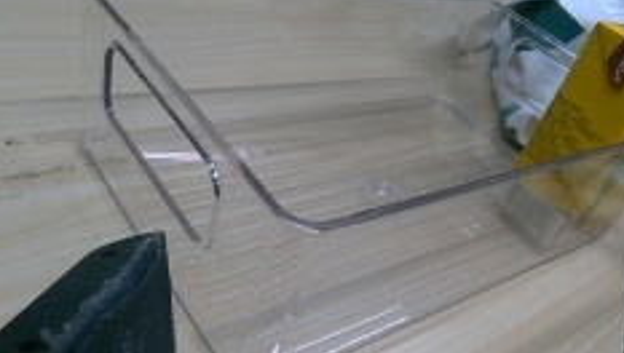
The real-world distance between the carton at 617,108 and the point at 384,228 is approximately 16 cm.
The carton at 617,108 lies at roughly 26 cm from the camera.
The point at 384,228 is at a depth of 17 cm.
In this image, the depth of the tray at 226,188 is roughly 16 cm.
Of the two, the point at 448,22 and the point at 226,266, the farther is the point at 448,22.
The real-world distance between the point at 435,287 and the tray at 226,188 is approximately 12 cm.
